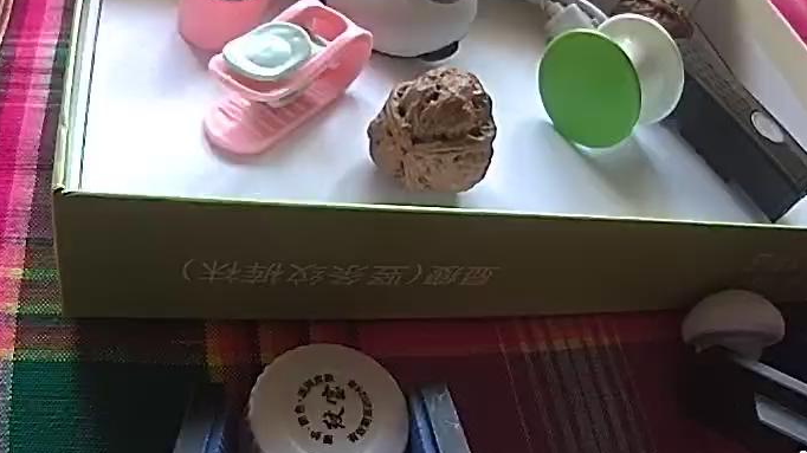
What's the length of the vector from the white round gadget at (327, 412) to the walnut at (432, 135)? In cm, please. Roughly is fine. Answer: 6cm
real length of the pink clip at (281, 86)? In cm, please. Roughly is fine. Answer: 4cm
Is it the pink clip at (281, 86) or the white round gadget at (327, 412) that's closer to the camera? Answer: the white round gadget
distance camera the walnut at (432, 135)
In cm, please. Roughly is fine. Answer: 15cm
